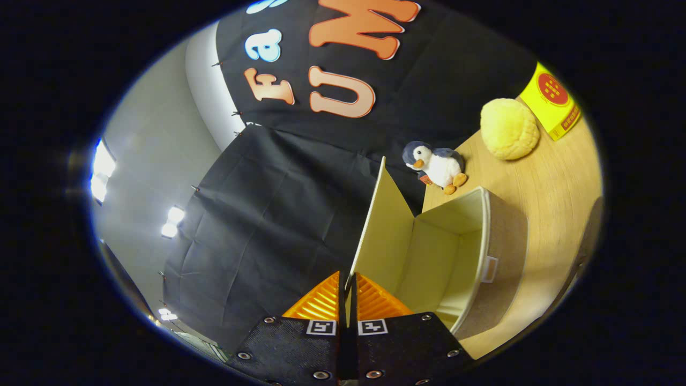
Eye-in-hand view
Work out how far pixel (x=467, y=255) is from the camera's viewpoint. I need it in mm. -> Roughly 324 mm
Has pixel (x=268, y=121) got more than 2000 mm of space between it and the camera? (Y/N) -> N
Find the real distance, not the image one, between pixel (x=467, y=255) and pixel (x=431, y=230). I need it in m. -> Roughly 0.122 m
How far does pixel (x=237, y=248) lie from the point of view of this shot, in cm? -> Roughly 77.0 cm
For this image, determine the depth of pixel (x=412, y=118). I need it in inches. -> Roughly 26.1 in
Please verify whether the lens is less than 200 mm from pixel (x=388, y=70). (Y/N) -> N
